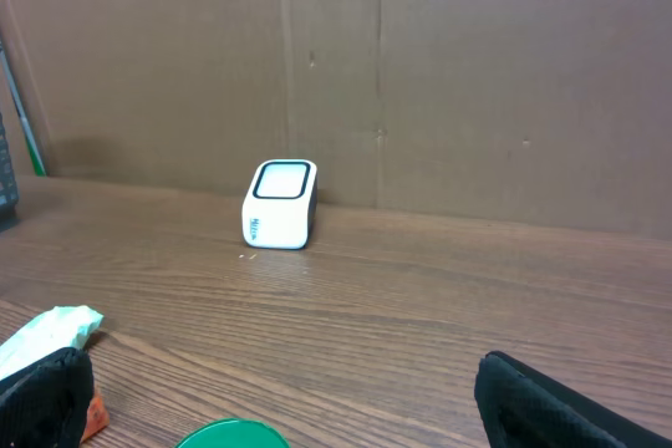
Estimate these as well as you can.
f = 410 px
Query: Sideways adjustment for the teal packet at 60,329? Use a full sentence.
Result: With respect to the gripper tips, the lateral displacement of the teal packet at 60,329 is 210 mm left.
Query: How far is the teal packet at 60,329 in front of your fingers, counting only the gripper's forward direction? Use a full sentence.
Result: Moving straight along its axis, the tool tip reaches the level of the teal packet at 60,329 after 224 mm.
